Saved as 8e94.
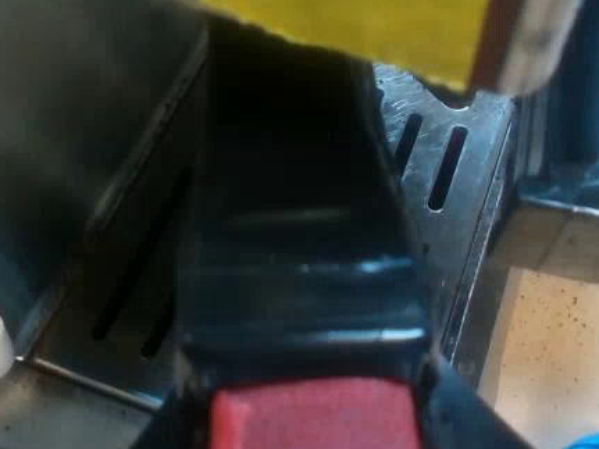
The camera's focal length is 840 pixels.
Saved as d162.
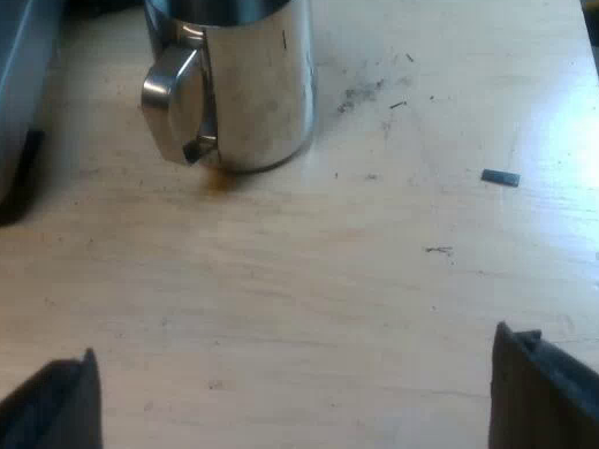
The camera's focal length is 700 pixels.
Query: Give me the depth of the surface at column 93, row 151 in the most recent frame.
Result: About 36.1 cm
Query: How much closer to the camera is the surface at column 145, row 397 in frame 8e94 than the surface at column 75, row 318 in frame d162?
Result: 6.7 cm
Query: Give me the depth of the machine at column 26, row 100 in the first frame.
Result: About 20.8 cm
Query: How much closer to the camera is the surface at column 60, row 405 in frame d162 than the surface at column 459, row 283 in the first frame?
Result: 16.8 cm
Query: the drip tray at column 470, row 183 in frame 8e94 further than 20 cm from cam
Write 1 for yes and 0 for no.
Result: 1
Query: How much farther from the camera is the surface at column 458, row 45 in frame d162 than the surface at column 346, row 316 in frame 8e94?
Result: 31.0 cm
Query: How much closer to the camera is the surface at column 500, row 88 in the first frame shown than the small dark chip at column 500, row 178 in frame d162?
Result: 27.6 cm
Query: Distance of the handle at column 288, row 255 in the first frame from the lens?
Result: About 9.5 cm
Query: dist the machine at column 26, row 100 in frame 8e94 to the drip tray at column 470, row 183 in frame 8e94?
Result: About 14.2 cm
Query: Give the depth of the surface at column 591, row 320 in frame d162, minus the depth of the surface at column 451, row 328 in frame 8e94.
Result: 4.8 cm
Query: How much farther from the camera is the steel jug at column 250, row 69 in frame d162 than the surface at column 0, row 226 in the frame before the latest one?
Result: 9.2 cm
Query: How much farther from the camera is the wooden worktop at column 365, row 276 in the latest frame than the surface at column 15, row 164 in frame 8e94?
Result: 10.0 cm
